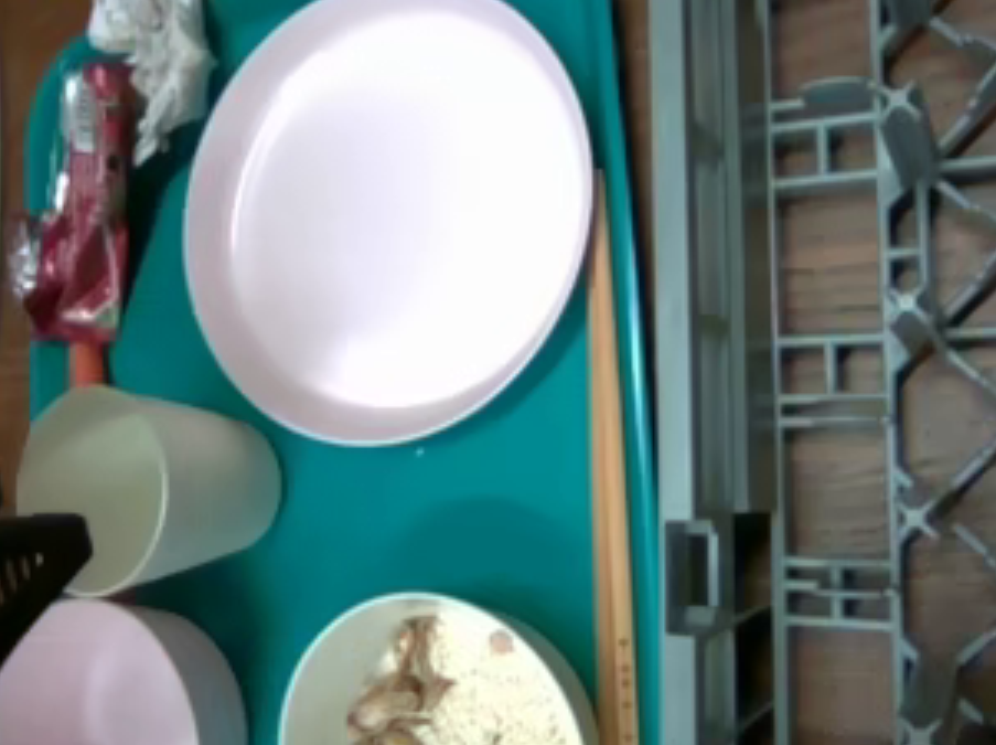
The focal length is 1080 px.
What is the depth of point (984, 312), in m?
0.33
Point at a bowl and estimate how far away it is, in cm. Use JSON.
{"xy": [117, 713], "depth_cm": 49.6}
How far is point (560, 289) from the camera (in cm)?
39.3
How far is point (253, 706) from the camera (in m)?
0.46
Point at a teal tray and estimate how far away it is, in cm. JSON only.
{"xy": [458, 511], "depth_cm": 42.3}
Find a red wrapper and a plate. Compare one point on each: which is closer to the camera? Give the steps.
Red wrapper: at (74, 249), depth ≈ 50.2 cm
Plate: at (392, 177), depth ≈ 44.4 cm
Comparison: 44.4 < 50.2
Closer to the camera: plate
